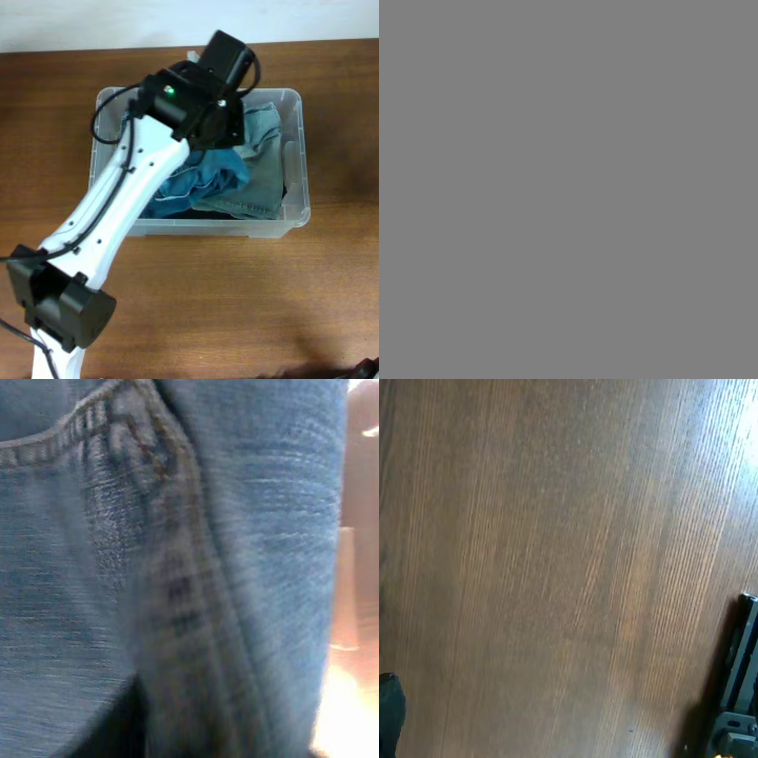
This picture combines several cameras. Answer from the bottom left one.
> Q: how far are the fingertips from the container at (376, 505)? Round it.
~19 centimetres
